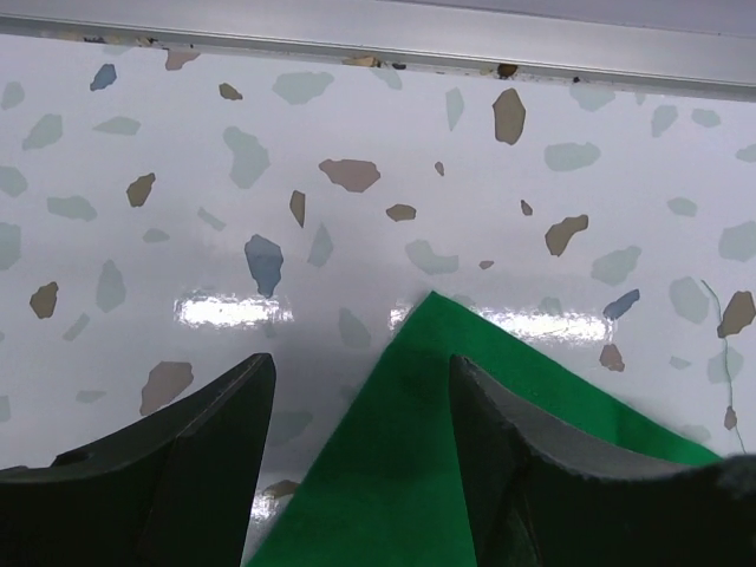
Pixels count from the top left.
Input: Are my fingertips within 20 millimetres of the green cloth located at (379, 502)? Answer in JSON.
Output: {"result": false}
